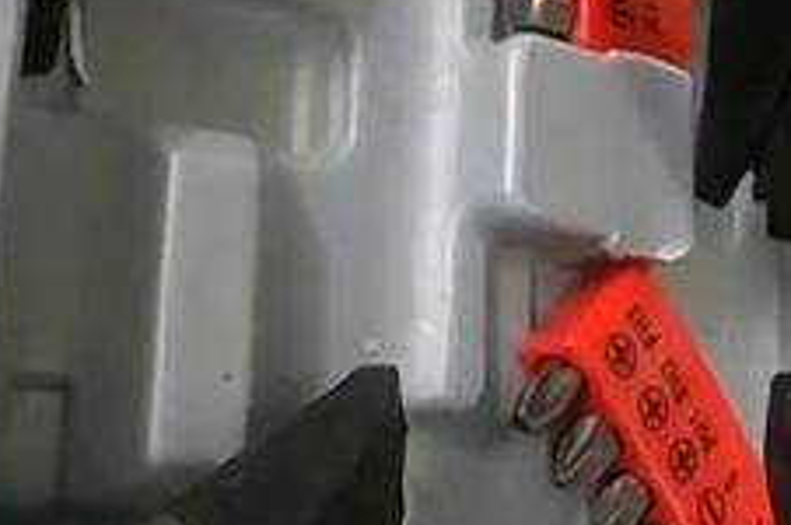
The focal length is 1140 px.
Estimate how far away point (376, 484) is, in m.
0.09
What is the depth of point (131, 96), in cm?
11.0
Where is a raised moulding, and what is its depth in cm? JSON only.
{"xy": [589, 148], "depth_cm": 12.7}
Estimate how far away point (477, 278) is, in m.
0.12
